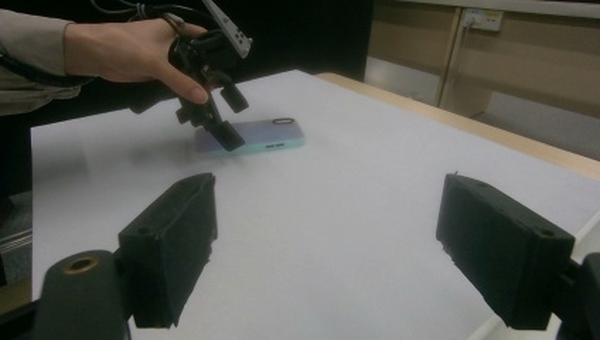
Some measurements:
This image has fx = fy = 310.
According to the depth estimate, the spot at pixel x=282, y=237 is 27.3 cm from the camera.
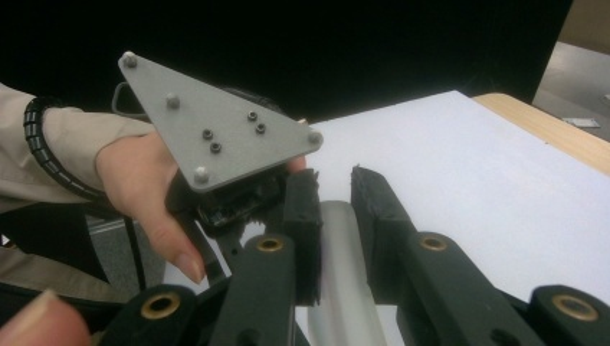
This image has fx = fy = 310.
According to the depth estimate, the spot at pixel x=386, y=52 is 115.7 cm from the camera.
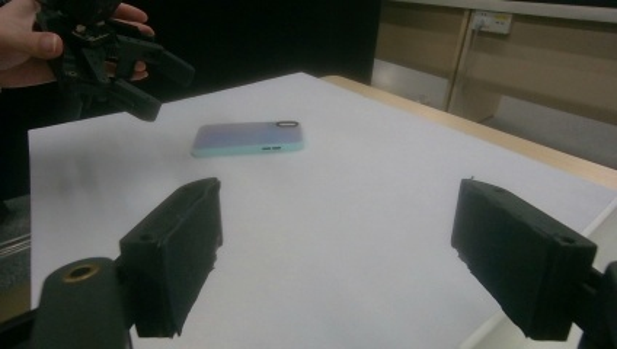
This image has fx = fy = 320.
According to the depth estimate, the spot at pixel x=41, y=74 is 32.7 cm from the camera.
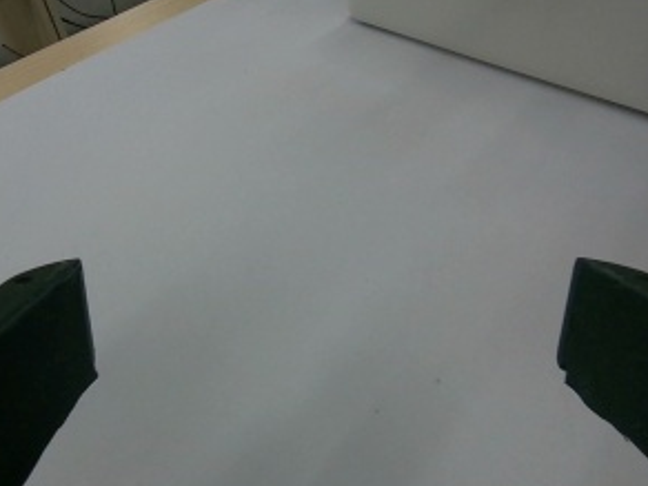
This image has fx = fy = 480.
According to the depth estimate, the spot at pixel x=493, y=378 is 20.0 cm from the camera.
